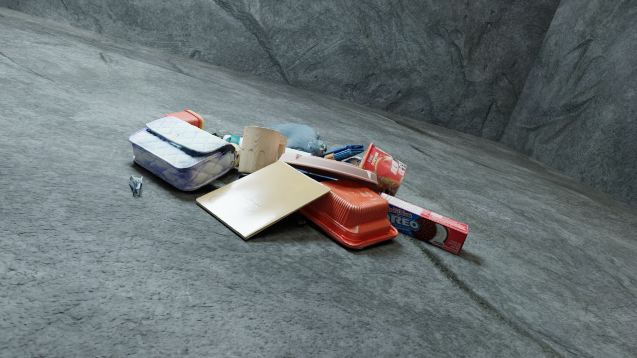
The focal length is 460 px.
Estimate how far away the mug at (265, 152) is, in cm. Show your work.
Opposite edges: (240, 149), (285, 149)
Actual size across the line of sight: about 10.1 cm
Size in pixels = 285 - 240 = 45 px
Distance = focal length * actual size / size in pixels = 460 * 10.1 / 45 = 103.2 cm
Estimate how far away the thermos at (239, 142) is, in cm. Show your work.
Opposite edges: (221, 136), (309, 155)
Actual size across the line of sight: about 22.1 cm
Size in pixels = sqrt((309 - 221)^2 + (155 - 136)^2) = 90 px
Distance = focal length * actual size / size in pixels = 460 * 22.1 / 90 = 113.0 cm
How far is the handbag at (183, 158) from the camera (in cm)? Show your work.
Opposite edges: (134, 132), (222, 175)
Actual size across the line of sight: about 19.5 cm
Size in pixels = sqrt((222 - 134)^2 + (175 - 132)^2) = 98 px
Distance = focal length * actual size / size in pixels = 460 * 19.5 / 98 = 91.5 cm
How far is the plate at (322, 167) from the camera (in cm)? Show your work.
Opposite edges: (280, 156), (377, 179)
Actual size across the line of sight: about 22.0 cm
Size in pixels = sqrt((377 - 280)^2 + (179 - 156)^2) = 100 px
Distance = focal length * actual size / size in pixels = 460 * 22.0 / 100 = 101.2 cm
